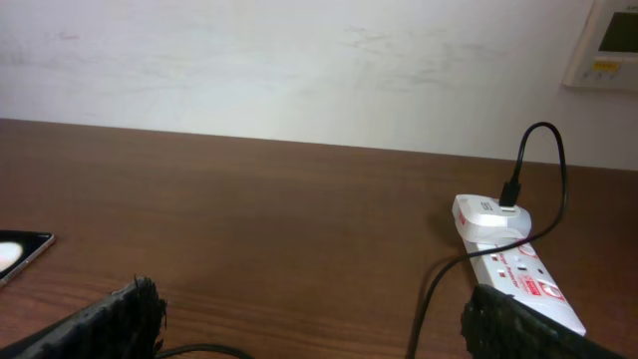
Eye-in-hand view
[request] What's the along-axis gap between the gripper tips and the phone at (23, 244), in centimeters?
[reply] 21.3 cm.
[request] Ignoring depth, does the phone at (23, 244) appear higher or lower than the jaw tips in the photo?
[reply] Higher.
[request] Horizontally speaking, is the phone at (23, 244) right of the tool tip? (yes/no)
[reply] No.
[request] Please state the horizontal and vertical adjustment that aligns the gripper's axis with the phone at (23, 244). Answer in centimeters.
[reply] 31.9 cm left; 13.9 cm down.
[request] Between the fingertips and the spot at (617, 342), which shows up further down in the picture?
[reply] The spot at (617, 342).
